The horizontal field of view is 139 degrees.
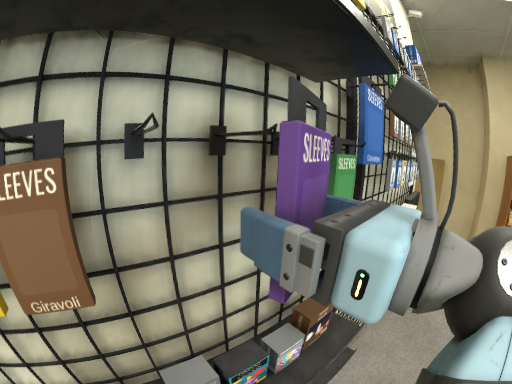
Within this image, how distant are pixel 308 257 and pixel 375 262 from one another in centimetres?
3.6

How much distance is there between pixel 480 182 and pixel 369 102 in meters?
3.558

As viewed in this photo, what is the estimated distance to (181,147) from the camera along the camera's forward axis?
0.908 feet

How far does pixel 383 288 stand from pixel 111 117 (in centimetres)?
30.5

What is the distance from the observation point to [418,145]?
0.086 metres

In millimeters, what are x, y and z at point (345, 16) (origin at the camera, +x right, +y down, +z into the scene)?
(93, -182, 152)

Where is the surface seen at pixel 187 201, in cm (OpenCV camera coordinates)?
(-9.5, 1.3, 28.2)

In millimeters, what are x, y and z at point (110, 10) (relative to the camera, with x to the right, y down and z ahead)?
(-148, -184, 119)

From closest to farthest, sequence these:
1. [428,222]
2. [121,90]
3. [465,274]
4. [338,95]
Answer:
[465,274] < [428,222] < [121,90] < [338,95]

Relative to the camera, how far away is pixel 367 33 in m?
0.174

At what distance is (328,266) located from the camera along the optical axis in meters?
0.109

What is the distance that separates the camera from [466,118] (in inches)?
77.55

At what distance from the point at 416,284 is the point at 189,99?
31.4 cm

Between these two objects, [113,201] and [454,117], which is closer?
[454,117]

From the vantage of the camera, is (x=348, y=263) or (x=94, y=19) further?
(x=94, y=19)

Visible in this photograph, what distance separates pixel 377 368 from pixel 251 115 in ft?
6.161

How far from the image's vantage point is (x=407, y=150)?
111.6cm

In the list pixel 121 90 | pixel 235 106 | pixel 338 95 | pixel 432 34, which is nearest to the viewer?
pixel 121 90

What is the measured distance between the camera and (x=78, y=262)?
5.09 inches

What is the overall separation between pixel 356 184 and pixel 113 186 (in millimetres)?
656

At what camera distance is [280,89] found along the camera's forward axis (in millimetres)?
370

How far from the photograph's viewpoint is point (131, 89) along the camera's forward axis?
214 millimetres

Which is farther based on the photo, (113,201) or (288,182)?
(113,201)
